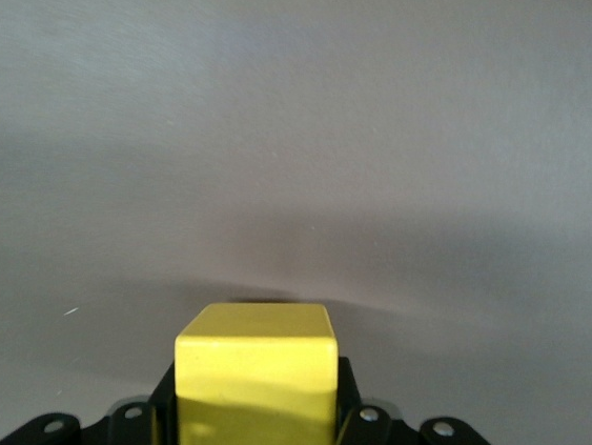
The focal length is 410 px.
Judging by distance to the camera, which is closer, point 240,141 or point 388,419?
point 388,419

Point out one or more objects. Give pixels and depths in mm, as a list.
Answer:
- block (256, 362): 124 mm

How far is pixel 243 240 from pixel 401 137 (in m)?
0.081

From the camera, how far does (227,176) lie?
0.578ft

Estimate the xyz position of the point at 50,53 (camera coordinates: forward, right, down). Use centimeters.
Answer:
(16.7, -10.1, -7.0)

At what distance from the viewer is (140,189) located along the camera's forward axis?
0.177 metres

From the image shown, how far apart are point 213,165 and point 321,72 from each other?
0.195 ft

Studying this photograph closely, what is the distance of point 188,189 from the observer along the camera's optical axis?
0.177 m

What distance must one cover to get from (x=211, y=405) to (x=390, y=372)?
0.329 feet

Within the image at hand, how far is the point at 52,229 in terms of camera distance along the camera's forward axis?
181 millimetres

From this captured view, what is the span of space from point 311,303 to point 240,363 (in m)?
0.060

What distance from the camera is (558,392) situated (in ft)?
0.640

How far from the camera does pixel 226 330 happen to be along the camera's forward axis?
0.133m

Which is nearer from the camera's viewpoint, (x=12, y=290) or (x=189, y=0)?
(x=189, y=0)

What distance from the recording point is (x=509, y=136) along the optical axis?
0.568 ft

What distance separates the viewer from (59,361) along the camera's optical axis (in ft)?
0.631

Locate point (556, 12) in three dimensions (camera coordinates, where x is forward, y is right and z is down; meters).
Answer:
(0.164, 0.104, -0.084)
